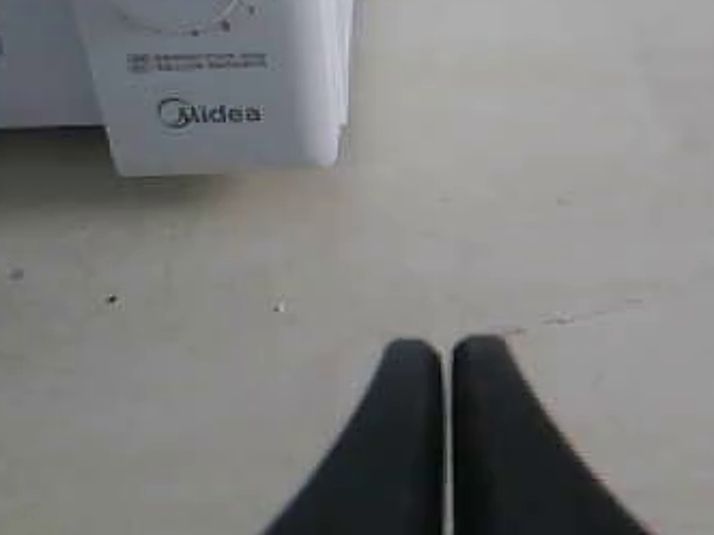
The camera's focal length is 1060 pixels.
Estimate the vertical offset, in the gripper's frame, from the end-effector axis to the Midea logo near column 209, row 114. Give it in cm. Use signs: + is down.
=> 5
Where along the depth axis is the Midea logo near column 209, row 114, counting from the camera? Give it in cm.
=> 37
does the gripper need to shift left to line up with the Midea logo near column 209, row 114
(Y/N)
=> Y
